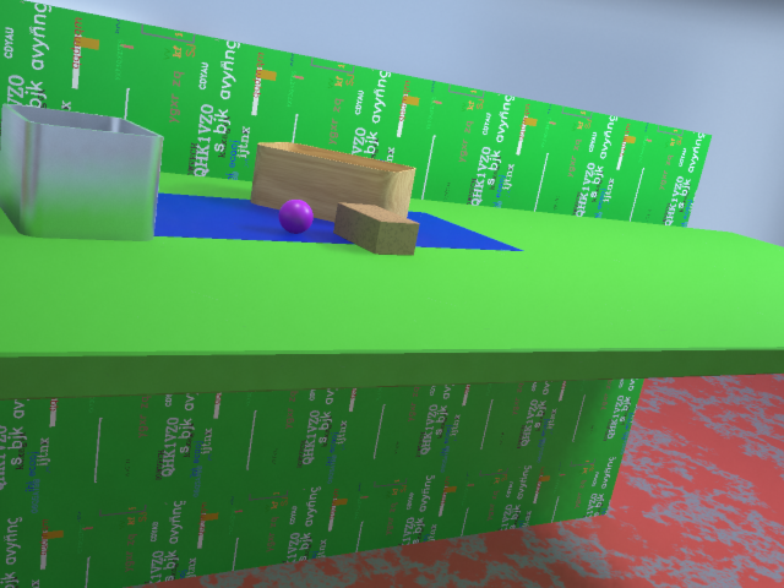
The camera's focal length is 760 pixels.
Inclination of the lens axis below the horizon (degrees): 15
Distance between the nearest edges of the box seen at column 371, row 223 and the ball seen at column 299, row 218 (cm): 4.0
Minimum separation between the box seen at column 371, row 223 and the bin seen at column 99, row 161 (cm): 23.8
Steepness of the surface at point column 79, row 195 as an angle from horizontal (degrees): 90
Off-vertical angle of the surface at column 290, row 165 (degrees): 0
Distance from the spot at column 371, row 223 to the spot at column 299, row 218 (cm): 8.3
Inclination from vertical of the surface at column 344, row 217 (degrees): 0
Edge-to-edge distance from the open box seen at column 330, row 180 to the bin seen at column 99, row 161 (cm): 22.4
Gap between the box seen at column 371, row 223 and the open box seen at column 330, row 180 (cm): 3.5
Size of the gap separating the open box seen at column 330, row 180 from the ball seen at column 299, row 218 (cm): 10.6
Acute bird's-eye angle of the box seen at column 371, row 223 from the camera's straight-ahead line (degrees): 36
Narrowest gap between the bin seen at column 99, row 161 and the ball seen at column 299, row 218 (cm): 16.0
